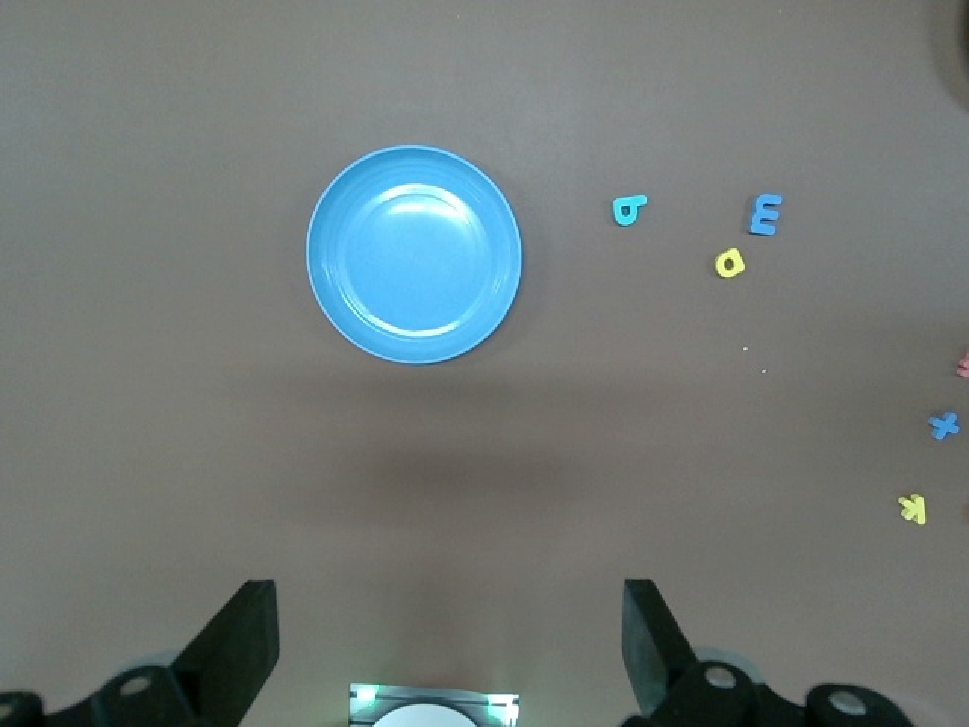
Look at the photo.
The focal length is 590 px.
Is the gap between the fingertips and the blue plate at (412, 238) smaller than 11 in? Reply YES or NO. NO
